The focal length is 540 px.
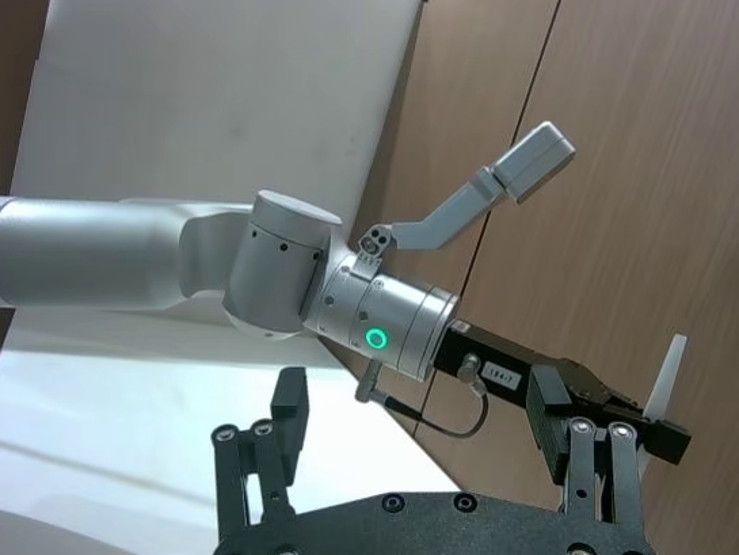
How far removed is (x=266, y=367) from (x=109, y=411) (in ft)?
0.970

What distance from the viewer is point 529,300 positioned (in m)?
0.627

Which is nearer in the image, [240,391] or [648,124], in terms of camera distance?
[648,124]

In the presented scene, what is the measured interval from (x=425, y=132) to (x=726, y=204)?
21.02 inches

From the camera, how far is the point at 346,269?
368 mm

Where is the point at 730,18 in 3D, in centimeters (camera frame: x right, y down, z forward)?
(33.2, -23.9, 47.6)

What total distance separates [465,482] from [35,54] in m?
0.879

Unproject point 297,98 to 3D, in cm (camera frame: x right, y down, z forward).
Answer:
(-12.9, -32.1, 95.7)

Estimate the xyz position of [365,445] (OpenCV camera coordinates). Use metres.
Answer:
(-0.005, 0.220, 0.704)

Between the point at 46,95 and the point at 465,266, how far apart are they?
685 mm

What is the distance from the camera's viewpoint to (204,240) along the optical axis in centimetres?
36.5

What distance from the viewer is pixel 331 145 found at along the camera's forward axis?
1008mm

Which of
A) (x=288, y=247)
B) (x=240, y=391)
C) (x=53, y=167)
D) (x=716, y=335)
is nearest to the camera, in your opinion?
(x=288, y=247)

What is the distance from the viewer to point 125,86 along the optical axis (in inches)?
33.58

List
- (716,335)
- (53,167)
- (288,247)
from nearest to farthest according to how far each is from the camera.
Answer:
(288,247) < (716,335) < (53,167)

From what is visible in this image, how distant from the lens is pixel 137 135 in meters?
0.882

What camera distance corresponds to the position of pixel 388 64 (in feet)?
3.276

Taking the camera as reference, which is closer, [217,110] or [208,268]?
[208,268]

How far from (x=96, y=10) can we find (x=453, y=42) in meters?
0.556

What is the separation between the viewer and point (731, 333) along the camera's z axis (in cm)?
42.9

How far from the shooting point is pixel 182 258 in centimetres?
35.6

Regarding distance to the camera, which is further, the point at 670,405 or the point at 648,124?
the point at 648,124

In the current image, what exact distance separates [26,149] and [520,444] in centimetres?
83.5
